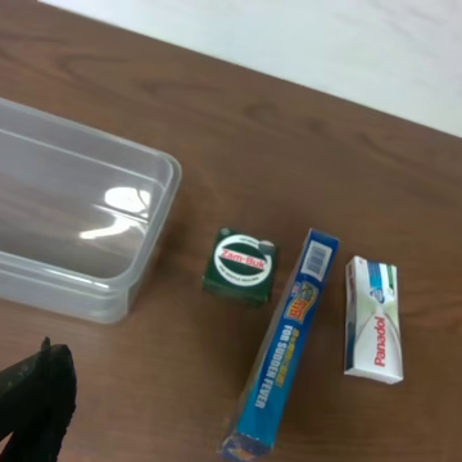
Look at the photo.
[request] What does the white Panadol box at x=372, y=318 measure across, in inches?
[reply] 2.0 in
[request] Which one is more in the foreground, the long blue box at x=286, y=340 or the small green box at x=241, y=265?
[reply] The long blue box
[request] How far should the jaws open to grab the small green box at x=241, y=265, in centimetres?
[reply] 6.1 cm
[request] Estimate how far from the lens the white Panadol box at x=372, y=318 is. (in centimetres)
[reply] 40.1 cm
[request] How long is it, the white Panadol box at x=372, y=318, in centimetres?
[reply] 11.9 cm
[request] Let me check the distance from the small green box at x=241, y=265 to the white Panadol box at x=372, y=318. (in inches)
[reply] 5.4 in
